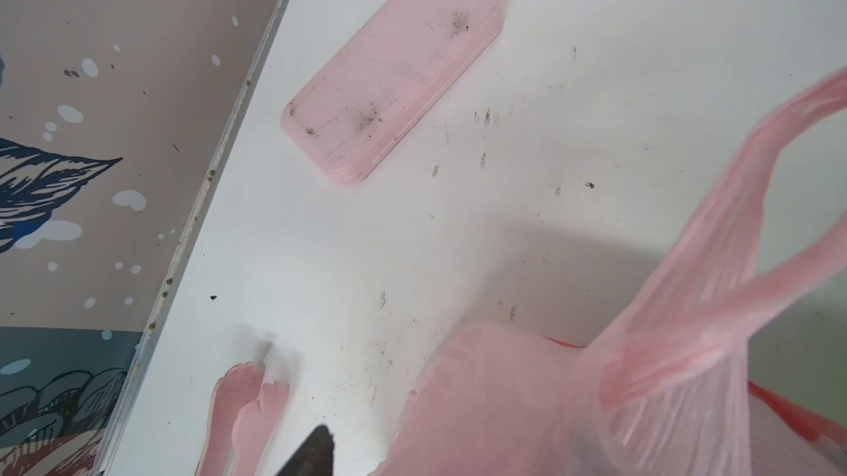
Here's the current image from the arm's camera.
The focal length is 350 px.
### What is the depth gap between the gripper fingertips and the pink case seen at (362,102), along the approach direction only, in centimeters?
approx. 24.0cm

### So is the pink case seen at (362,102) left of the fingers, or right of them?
left

